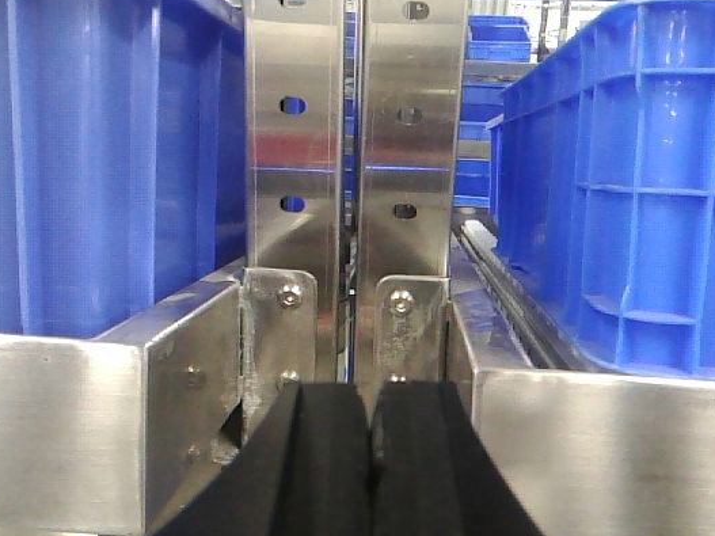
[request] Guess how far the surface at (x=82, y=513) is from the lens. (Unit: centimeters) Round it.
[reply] Looks like 25cm.
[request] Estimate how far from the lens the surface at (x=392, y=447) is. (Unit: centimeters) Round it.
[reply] 9cm, roughly.
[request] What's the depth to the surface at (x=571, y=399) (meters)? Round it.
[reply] Approximately 0.24m.
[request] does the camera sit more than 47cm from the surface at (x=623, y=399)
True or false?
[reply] false
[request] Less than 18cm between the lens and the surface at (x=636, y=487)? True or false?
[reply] false
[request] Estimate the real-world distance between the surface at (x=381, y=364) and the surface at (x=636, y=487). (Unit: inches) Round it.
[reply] Roughly 6in.
